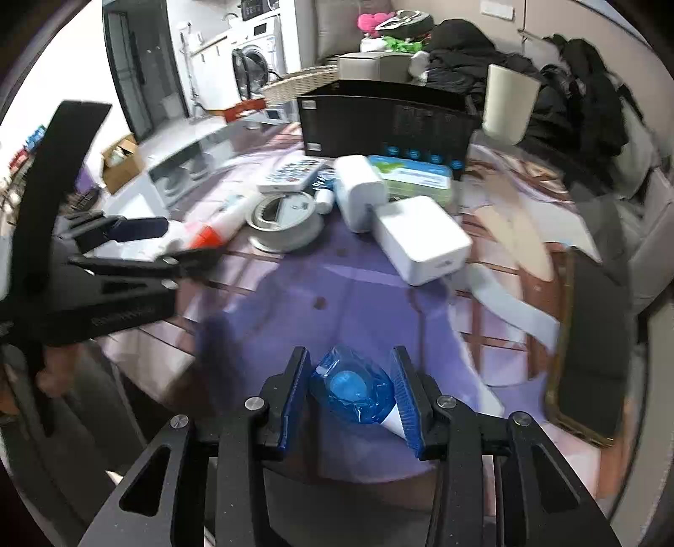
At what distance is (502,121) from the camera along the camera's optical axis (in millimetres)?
281

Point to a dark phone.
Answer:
(590, 354)

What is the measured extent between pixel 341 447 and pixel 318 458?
0.013 meters

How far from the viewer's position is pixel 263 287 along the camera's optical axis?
172 mm

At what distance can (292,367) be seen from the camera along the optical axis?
0.098 m

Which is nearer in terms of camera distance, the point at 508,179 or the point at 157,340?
the point at 157,340

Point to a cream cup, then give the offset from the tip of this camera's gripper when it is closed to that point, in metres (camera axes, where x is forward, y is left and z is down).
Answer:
(508, 103), offset (0.120, -0.234, -0.315)

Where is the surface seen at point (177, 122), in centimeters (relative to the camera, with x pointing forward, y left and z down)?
(209.6, 208.2, -205.9)

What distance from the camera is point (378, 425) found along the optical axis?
0.396 feet

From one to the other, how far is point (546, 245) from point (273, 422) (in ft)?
0.841

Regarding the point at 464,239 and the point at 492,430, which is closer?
the point at 492,430

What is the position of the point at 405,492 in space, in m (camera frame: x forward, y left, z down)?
(0.099, -0.028, 0.101)

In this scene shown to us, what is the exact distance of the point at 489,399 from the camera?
0.124 metres

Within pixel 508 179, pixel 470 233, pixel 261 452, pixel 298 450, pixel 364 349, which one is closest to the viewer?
pixel 261 452

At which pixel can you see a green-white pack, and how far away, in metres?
[413,179], 0.199 metres

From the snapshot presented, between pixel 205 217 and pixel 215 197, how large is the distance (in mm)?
32

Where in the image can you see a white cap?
[394,422]

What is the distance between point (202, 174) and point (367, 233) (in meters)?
0.251

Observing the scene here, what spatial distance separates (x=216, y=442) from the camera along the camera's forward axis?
6.2cm

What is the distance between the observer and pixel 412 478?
10.3cm

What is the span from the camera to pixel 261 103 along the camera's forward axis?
108.7 centimetres
